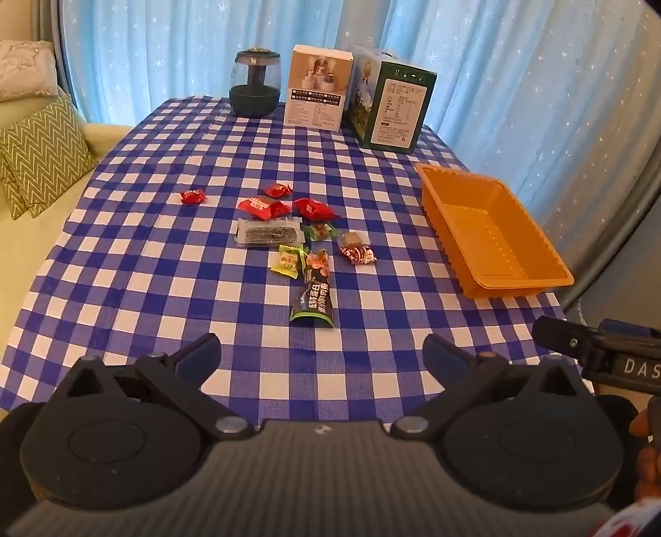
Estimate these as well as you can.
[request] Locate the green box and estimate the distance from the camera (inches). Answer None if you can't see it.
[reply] column 391, row 103, 22.1 inches
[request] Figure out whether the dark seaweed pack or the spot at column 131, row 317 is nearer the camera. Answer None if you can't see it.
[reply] spot at column 131, row 317
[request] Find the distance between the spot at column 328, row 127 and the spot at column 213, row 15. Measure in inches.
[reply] 24.1
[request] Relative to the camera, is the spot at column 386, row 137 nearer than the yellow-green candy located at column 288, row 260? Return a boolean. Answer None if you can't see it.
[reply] False
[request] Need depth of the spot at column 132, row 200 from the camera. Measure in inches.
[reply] 16.3
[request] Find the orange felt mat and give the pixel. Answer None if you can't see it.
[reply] None
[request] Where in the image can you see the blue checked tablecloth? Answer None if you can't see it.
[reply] column 123, row 289
